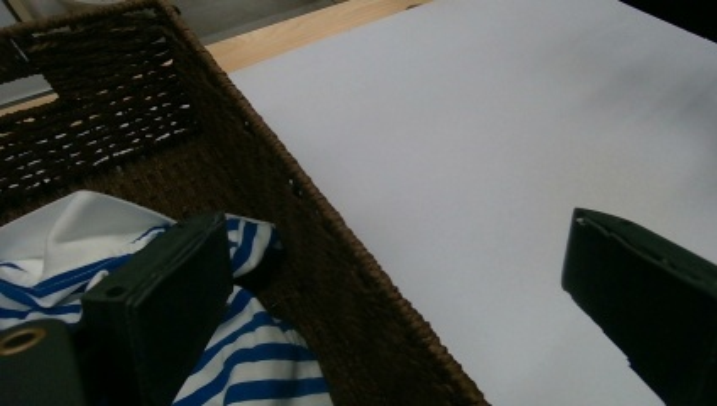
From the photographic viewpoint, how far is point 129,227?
0.771 ft

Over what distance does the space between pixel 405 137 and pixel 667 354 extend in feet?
0.979

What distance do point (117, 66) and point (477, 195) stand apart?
0.957 ft

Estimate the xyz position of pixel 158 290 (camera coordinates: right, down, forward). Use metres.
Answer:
(-0.034, 0.015, 0.063)

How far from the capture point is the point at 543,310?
25.6cm

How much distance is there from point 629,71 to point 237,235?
1.590 ft

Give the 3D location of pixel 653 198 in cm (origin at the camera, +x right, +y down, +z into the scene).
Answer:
(26.0, -0.4, 32.1)

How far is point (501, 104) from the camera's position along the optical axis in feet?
1.275

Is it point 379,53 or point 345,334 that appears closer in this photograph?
point 345,334

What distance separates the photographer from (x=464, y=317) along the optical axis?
25.0 centimetres

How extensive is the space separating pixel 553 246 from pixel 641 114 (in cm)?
22.3

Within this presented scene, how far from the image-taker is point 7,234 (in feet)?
0.728

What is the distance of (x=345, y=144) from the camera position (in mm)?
342

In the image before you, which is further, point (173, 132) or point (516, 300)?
point (173, 132)

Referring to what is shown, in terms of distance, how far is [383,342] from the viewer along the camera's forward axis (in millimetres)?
159

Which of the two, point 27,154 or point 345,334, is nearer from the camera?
point 345,334

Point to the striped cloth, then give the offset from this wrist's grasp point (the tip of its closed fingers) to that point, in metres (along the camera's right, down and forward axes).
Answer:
(246, 356), offset (-0.069, 0.074, 0.080)

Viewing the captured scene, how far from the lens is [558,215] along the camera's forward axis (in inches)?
12.03
